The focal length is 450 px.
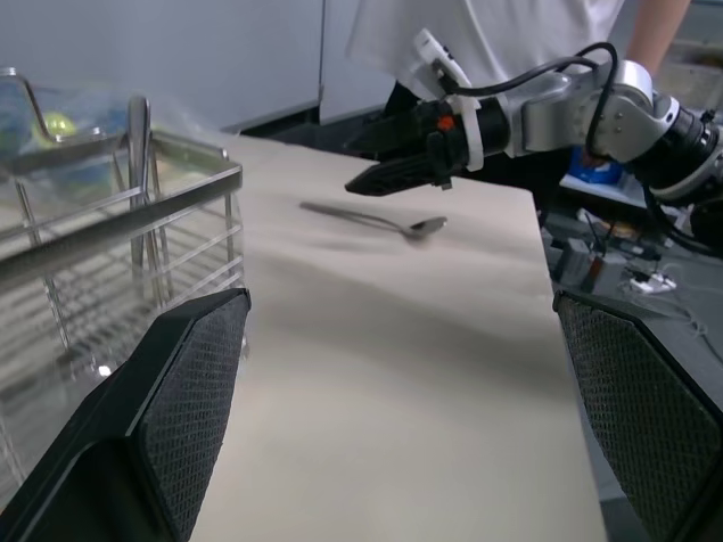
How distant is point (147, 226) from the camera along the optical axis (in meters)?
0.191

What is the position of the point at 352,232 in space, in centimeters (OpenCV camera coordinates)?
(-1.0, -4.1, 49.0)

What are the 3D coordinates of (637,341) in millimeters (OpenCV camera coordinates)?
(44, 11, 72)

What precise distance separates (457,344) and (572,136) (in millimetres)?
186

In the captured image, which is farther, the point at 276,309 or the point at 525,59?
the point at 525,59

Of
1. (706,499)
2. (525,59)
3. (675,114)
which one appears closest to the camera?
(706,499)

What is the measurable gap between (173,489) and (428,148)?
1.080 ft

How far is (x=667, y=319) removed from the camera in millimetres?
74

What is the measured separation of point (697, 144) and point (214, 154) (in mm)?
339

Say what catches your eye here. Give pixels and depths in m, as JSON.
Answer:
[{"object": "spoon", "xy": [374, 219], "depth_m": 0.524}]

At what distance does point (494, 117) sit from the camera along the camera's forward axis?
0.349m

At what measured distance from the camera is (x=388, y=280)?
0.414 meters

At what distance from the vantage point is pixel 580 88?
1.107 feet

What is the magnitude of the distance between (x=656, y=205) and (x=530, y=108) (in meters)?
0.139

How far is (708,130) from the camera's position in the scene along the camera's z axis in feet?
1.086

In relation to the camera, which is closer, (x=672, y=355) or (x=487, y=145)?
(x=672, y=355)

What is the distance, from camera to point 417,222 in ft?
1.744

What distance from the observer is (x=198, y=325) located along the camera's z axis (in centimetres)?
7.5
